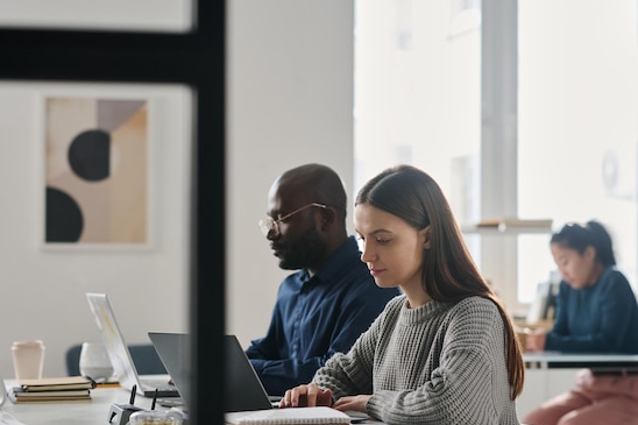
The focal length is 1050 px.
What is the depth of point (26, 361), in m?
3.469
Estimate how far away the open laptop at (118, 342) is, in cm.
293.4
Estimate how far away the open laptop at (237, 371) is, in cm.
223.0
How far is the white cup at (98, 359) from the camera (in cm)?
334.8
